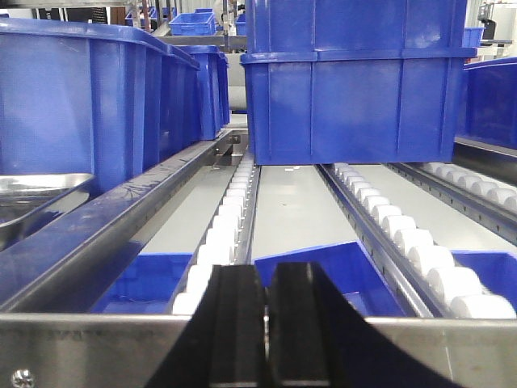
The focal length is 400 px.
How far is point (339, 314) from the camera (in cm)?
8.7
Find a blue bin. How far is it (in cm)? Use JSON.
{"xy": [355, 98], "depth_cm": 62.5}
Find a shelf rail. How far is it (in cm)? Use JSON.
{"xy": [97, 347], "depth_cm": 15.8}
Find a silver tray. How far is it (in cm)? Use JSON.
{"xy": [39, 189], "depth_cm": 39.4}
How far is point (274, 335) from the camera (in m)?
0.083
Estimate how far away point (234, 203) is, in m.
0.426
